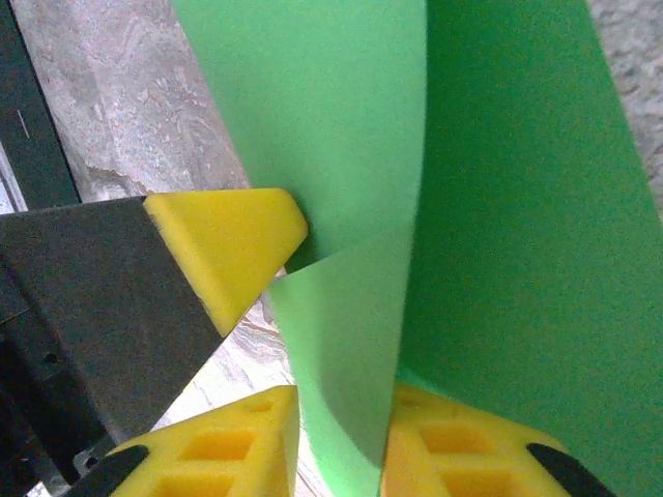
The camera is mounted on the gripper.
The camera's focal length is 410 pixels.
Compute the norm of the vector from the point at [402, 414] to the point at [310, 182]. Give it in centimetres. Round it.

About 6 centimetres

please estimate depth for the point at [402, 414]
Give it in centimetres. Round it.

About 7 centimetres

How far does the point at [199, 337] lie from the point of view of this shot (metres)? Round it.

About 0.08 metres

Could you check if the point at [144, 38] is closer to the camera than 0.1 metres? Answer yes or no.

No

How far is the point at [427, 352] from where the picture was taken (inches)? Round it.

About 4 inches

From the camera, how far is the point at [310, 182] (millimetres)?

About 108 millimetres

